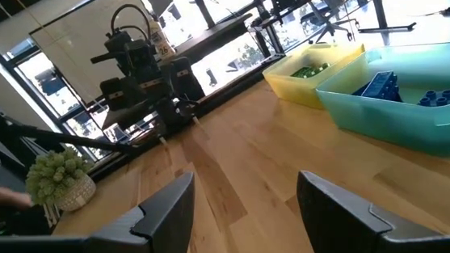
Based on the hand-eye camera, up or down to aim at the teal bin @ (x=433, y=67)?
up
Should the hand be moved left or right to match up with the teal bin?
right
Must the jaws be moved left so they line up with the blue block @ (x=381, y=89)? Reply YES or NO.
NO
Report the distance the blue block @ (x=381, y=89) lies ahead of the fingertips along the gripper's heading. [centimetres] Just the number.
23.2
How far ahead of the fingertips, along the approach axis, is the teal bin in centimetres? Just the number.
25.5
